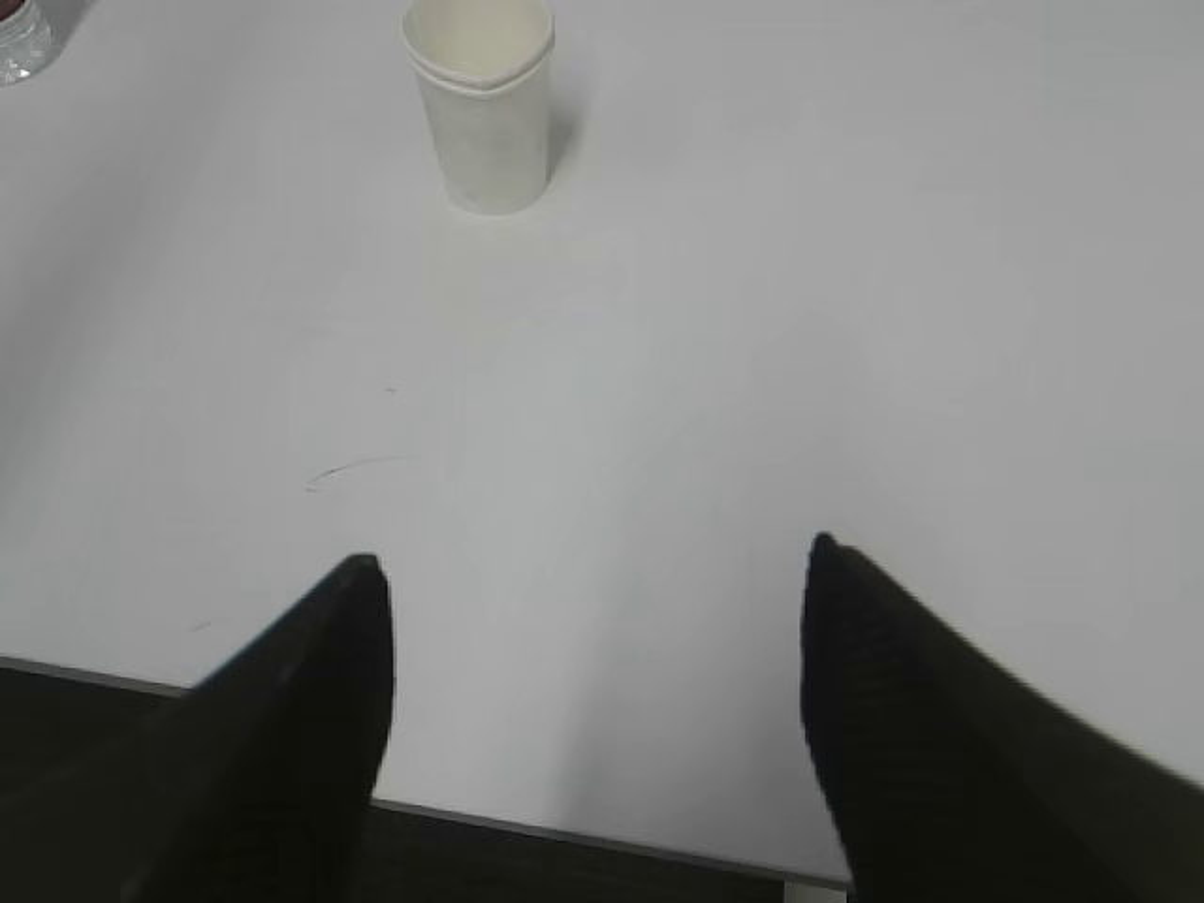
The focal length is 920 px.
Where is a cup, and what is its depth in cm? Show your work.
Location: (480, 104)
Edges: (424, 108), (550, 108)
Size in the image = 550 - 424 = 126 px
Actual size ≈ 5.9 cm
Depth = focal length × actual size / size in the image = 920 × 5.9 / 126 = 43.1 cm
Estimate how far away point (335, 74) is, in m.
0.531
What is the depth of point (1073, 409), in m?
0.402
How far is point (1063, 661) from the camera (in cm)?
33.9
